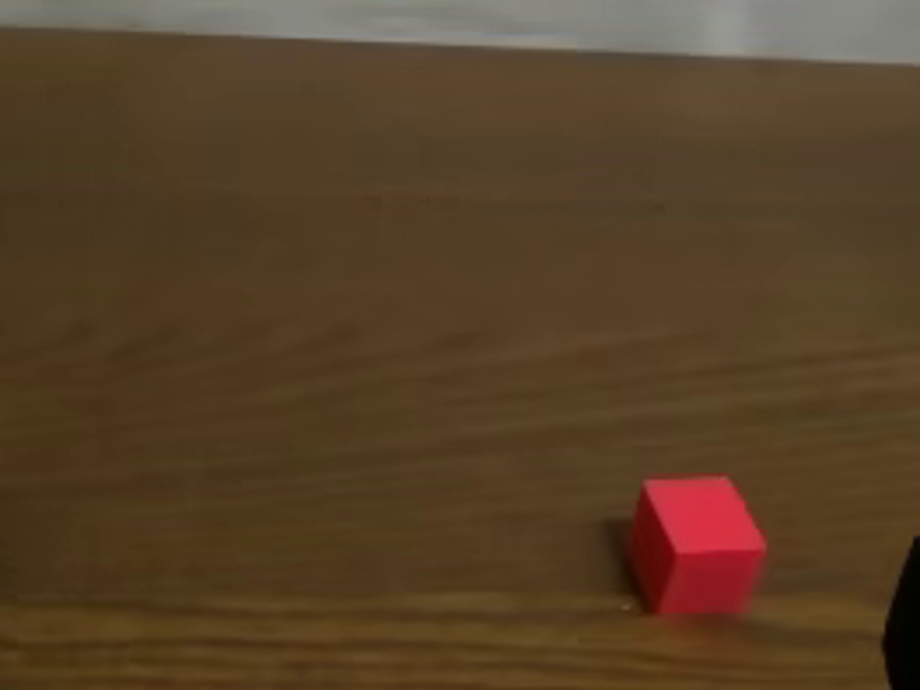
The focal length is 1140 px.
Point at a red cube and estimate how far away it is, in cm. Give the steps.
Pixel: (701, 548)
Endpoints: (627, 546), (764, 546)
Size in the image = 764 - 627 = 137 px
True size ≈ 3.6 cm
Distance from the camera = focal length * true size / size in the image = 1140 * 3.6 / 137 = 30.0 cm
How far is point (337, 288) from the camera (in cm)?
43.1
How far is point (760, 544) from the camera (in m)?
0.301
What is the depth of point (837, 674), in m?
0.295
